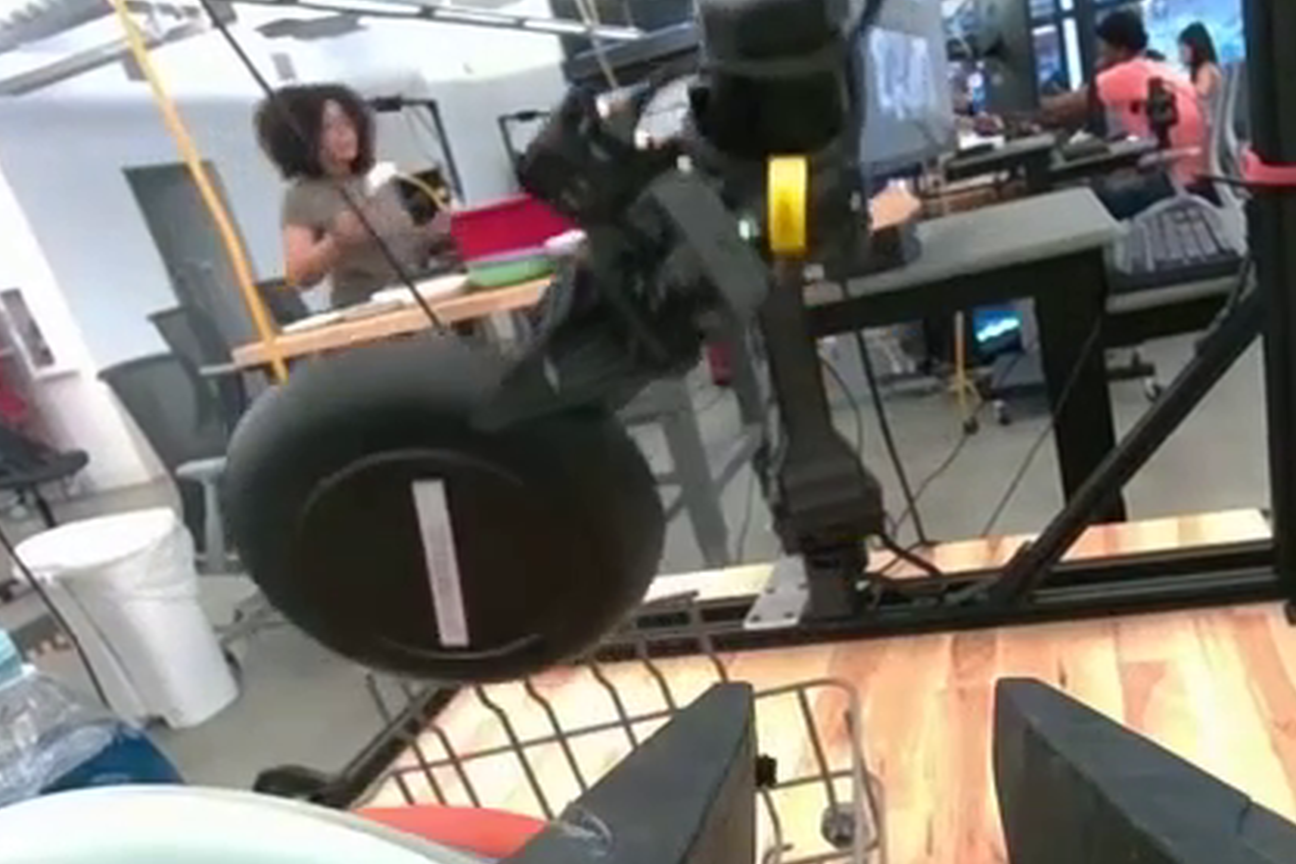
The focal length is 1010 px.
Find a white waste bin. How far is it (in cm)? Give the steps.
Pixel: (113, 560)
Endpoints: (87, 519), (210, 713)
Apparent size = √((210 - 87)² + (713 - 519)²) = 230 px
True size ≈ 59.6 cm
Distance = focal length · true size / apparent size = 1010 · 59.6 / 230 = 261.7 cm
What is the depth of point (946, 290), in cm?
125.0
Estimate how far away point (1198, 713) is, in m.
0.670
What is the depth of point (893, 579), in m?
0.914
